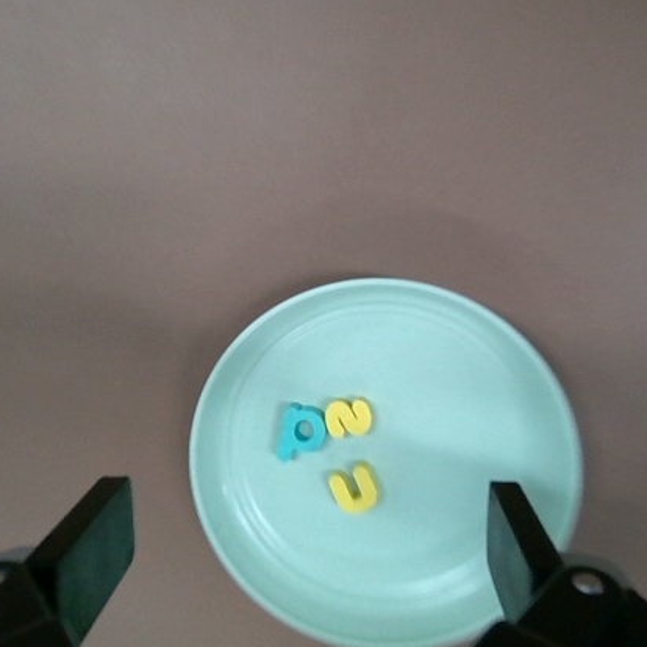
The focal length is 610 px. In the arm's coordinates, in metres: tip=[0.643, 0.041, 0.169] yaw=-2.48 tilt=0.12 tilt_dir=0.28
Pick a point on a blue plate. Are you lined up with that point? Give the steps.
Blue plate: at (471, 411)
Where the gripper would land: (366, 361)
Error right in the image ≈ 0.056 m
Error up in the image ≈ -0.027 m
Image right, in the arm's axes = (cos(yaw), sin(yaw)) = (cos(-2.48), sin(-2.48)) = (-0.789, -0.614)
Image up, in the arm's axes = (-sin(yaw), cos(yaw)) = (0.614, -0.789)
Move = error right × image right + error up × image up = 0.056 × (-0.789, -0.614) + (-0.027) × (0.614, -0.789) = (-0.061, -0.013) m
Goal = tip + move = (0.643, 0.041) + (-0.061, -0.013) = (0.582, 0.028) m
Length of the move = √((-0.061)² + (-0.013)²) = 0.062 m
Lined up (within 0.02 m)? 0.062 ≥ 0.02, so no
